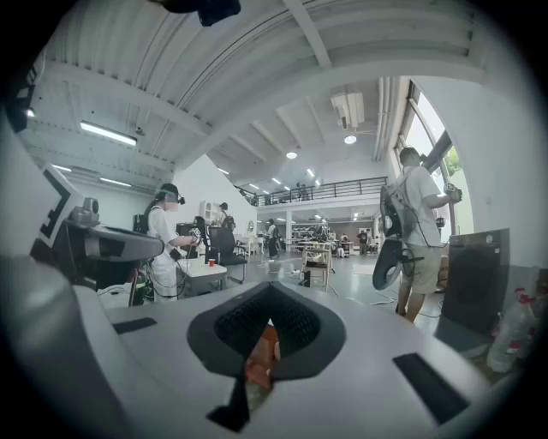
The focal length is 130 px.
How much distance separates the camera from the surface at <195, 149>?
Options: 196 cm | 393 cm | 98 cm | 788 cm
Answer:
196 cm
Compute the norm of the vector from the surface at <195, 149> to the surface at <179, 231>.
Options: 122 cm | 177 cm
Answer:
177 cm
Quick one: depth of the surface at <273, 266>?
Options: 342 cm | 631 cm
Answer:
342 cm
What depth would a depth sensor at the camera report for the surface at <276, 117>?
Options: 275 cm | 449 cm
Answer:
449 cm
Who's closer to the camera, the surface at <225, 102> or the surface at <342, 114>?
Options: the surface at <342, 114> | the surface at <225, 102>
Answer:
the surface at <225, 102>
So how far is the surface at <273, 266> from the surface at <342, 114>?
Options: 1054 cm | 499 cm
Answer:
499 cm
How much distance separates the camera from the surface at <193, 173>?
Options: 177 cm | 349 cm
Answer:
349 cm
